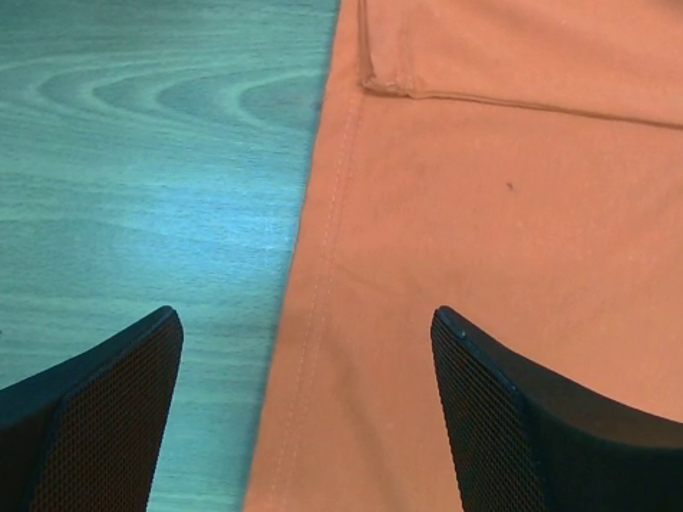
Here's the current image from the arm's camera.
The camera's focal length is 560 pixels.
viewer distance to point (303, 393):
242 millimeters
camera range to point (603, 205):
253 millimeters
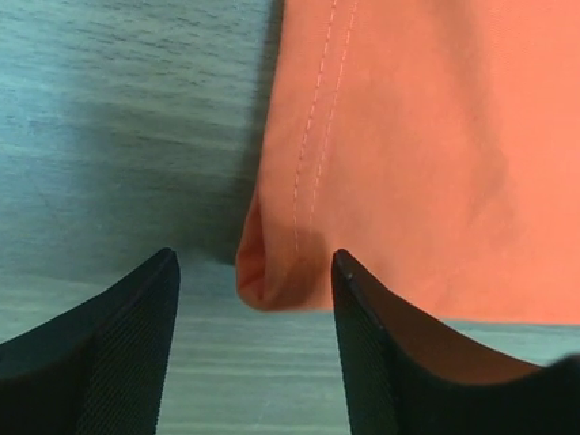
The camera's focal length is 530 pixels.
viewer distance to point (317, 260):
160 millimeters
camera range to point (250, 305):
164 millimeters
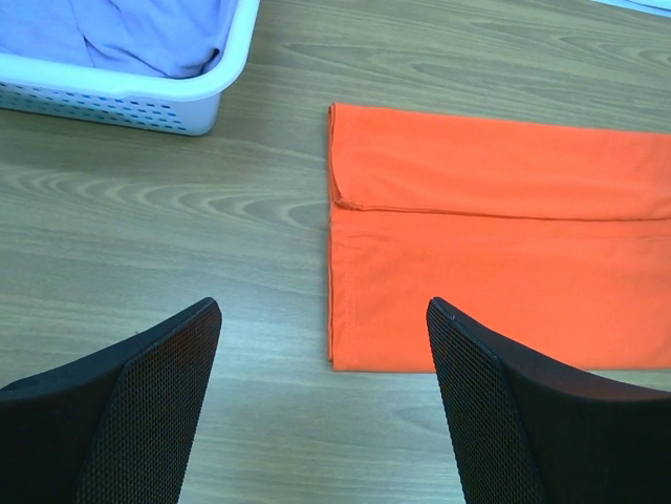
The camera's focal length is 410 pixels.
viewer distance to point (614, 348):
338 millimeters
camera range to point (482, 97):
399 millimeters
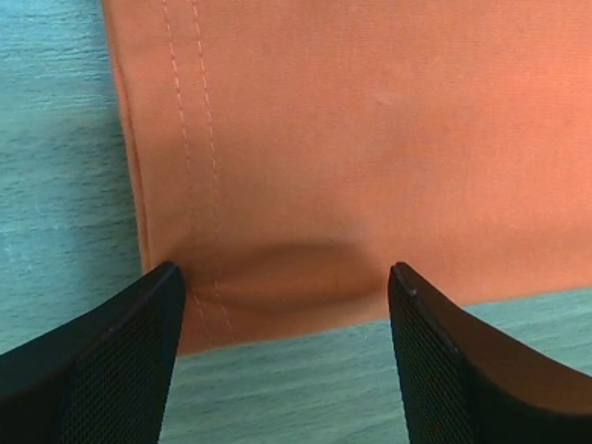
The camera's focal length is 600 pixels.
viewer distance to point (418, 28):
143 millimeters
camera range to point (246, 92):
140 millimeters
